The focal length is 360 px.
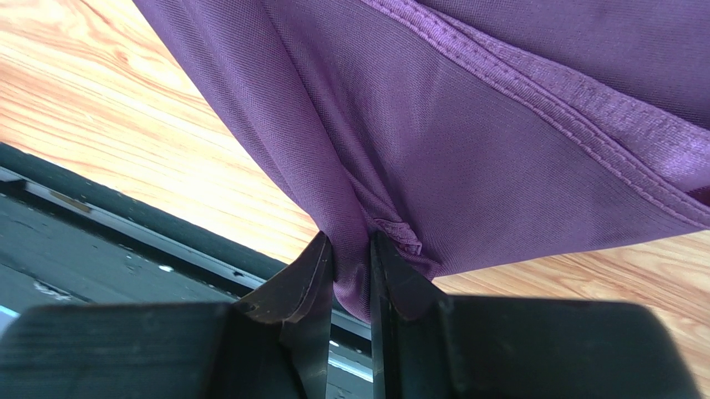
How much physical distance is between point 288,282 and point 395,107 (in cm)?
7.2

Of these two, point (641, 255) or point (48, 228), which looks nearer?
point (641, 255)

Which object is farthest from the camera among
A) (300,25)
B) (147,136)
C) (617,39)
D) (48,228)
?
(48,228)

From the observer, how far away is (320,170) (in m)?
0.130

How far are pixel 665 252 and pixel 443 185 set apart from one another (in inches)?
3.30

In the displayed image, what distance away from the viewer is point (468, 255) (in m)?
0.144

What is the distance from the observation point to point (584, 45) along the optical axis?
105mm

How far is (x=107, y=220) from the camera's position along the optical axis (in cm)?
21.7

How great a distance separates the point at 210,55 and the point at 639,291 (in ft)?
0.616

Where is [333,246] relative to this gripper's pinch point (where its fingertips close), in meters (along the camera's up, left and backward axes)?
(-0.001, 0.006, 0.017)

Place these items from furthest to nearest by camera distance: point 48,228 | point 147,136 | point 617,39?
point 48,228, point 147,136, point 617,39

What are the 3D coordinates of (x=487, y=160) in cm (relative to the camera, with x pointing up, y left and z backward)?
(1.3, -4.9, -12.8)

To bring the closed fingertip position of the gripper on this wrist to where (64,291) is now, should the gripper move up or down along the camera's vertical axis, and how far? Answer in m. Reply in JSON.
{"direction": "down", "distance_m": 0.047}

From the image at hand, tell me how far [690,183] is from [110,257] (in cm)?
27.8

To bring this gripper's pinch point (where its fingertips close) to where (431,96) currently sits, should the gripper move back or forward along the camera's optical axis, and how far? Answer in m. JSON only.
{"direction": "back", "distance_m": 0.027}

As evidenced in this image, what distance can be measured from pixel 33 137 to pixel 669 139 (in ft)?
0.907

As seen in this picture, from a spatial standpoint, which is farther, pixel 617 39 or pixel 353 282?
pixel 353 282

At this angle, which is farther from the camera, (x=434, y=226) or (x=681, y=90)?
(x=434, y=226)

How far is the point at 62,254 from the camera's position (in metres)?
0.227

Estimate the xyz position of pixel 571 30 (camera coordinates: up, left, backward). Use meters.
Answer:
(0.049, -0.065, -0.104)

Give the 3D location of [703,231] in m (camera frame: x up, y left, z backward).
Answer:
(-0.011, -0.122, -0.122)

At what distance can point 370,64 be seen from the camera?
0.403 ft

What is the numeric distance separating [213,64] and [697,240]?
7.25 inches

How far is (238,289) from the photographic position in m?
0.208

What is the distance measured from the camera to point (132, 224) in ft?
0.737

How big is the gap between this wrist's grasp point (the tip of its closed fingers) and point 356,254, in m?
0.017

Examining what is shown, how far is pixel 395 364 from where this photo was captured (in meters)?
0.059
